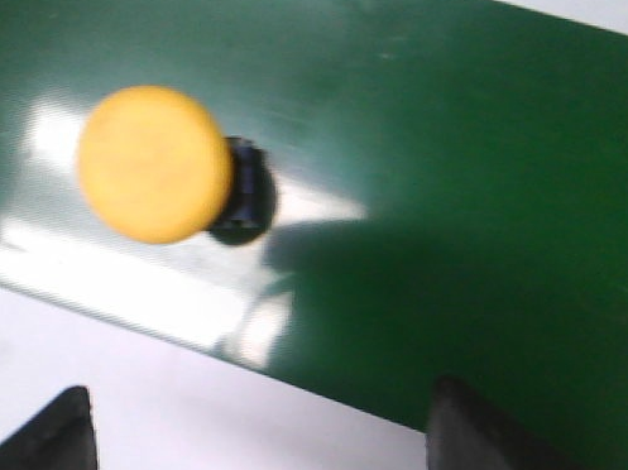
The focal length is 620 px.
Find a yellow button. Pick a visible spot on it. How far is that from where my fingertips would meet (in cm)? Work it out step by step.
Where the fingertips would meet: at (273, 430), depth: about 11.7 cm
Yellow button: at (153, 148), depth: about 14.2 cm
Ahead = object depth - fingertip depth = 14.2 - 11.7 = 2.5 cm
Right of the fingertips: about -2.7 cm
Down from the fingertips: about -5.7 cm
Straight-line distance = sqrt(ahead^2 + right^2 + down^2) = sqrt(2.5^2 + (-2.7)^2 + (-5.7)^2) = 6.8 cm
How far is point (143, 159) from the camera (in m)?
0.14
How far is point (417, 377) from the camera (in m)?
0.22
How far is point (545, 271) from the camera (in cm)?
21.1
